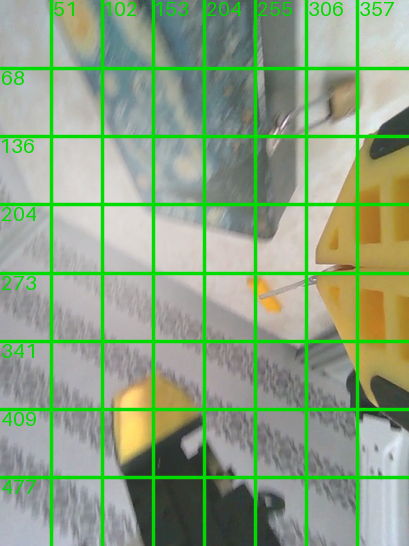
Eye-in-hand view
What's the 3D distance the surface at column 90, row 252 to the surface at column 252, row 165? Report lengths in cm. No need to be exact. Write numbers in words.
sixty-three centimetres
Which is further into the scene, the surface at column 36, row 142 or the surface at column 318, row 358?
the surface at column 318, row 358
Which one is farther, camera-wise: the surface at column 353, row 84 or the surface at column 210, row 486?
the surface at column 353, row 84
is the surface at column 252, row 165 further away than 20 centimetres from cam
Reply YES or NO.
YES
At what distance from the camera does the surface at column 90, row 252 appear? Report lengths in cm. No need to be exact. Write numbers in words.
eighty-four centimetres
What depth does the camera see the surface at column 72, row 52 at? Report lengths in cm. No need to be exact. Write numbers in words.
twenty-nine centimetres
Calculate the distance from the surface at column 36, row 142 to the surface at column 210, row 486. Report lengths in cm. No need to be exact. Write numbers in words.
sixty-one centimetres
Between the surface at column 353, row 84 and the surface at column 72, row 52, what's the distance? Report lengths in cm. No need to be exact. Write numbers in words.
twenty-four centimetres
